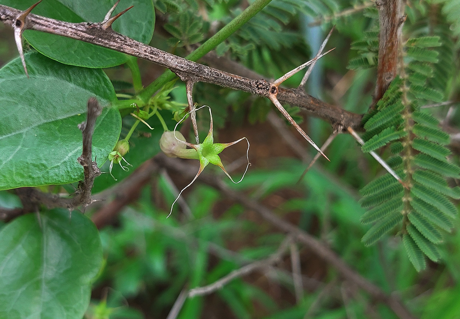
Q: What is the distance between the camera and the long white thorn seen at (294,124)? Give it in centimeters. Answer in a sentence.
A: Along the camera's viewing axis, the long white thorn seen at (294,124) is 17.2cm out.
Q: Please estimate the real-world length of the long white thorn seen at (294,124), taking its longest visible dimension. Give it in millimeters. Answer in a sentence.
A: At full length, the long white thorn seen at (294,124) measures close to 33mm.
